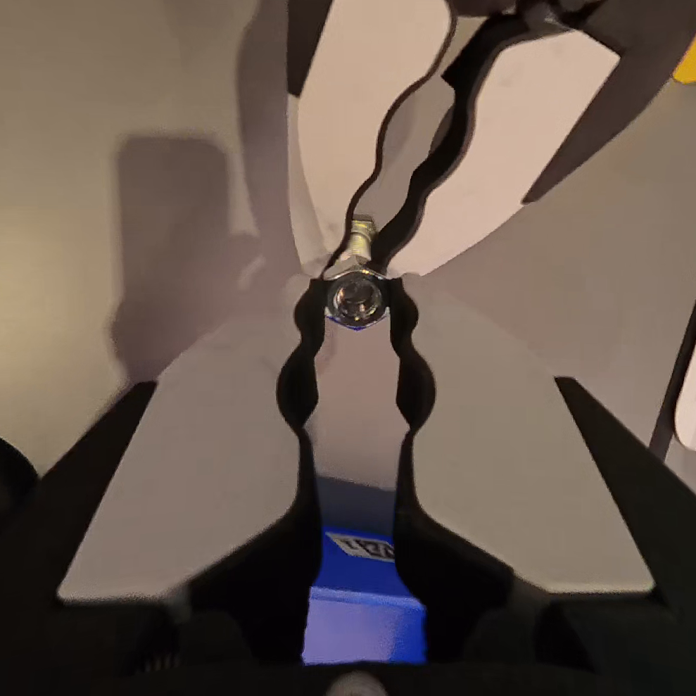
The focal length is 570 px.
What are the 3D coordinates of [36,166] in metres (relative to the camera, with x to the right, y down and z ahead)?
(-0.129, -0.077, 0.237)

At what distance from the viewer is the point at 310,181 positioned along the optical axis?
0.14 m

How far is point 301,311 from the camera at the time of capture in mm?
115

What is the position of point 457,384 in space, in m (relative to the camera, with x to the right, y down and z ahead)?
(0.019, 0.006, 0.095)

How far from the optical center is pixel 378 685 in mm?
54

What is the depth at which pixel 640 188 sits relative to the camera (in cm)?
38.6

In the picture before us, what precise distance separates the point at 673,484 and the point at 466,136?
9.3 cm

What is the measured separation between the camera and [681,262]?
416 mm

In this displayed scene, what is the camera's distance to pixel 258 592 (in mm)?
73

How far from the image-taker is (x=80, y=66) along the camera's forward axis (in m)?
0.24

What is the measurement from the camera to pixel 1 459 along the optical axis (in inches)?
9.48

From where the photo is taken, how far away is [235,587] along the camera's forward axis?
0.07 metres

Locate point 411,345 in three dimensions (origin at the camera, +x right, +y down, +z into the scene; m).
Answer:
(0.012, -0.001, 0.104)
